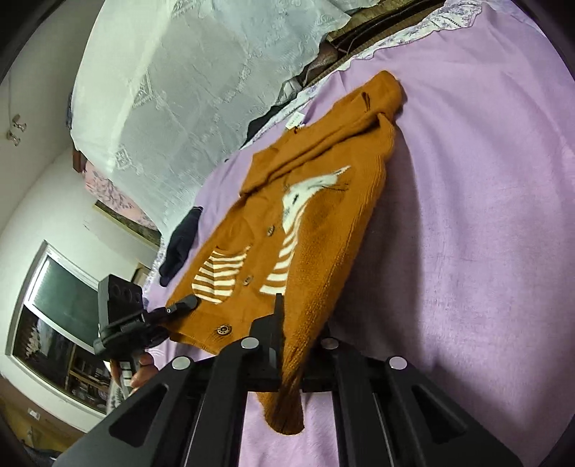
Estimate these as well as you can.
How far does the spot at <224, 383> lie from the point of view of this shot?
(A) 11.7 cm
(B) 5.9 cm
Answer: B
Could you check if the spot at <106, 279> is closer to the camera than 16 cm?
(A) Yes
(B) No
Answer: B
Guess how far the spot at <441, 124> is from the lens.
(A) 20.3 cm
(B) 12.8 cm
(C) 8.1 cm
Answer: B
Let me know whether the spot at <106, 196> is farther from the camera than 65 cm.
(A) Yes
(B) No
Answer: A
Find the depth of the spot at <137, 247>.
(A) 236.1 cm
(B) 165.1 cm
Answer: B
